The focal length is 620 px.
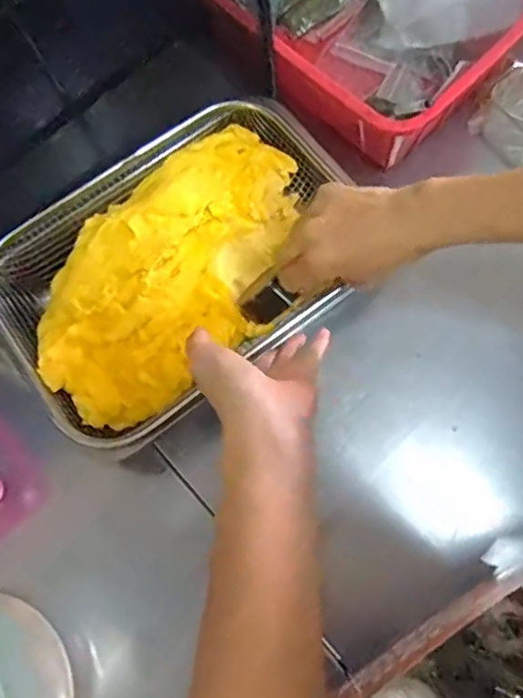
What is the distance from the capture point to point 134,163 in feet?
1.811

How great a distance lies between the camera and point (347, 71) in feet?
1.999

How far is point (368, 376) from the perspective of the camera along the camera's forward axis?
53.4 cm

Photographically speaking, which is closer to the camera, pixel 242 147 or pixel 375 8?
pixel 242 147

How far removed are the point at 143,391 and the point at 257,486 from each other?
204 mm

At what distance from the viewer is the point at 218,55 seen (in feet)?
1.958

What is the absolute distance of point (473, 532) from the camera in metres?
0.507

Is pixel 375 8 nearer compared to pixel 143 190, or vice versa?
pixel 143 190

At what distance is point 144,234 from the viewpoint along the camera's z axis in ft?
1.699

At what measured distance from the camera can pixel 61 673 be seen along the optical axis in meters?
0.503

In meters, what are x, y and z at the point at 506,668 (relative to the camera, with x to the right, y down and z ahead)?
(0.172, 0.222, 0.444)

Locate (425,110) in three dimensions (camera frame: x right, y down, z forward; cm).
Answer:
(13.4, -19.5, 48.7)

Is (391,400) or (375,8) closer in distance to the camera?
(391,400)

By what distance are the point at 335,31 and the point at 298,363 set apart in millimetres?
392

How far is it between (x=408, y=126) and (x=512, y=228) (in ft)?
0.504

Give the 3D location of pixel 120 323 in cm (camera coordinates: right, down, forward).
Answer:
(-11.3, -2.1, 50.9)

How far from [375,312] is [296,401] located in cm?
21.0

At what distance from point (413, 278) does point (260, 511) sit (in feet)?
0.972

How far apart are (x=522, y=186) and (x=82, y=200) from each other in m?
0.367

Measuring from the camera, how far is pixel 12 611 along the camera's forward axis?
505mm

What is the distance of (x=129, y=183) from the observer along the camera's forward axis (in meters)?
0.554

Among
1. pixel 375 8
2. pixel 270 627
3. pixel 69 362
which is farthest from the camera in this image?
pixel 375 8

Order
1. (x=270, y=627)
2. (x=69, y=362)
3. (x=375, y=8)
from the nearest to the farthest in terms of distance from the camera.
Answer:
1. (x=270, y=627)
2. (x=69, y=362)
3. (x=375, y=8)
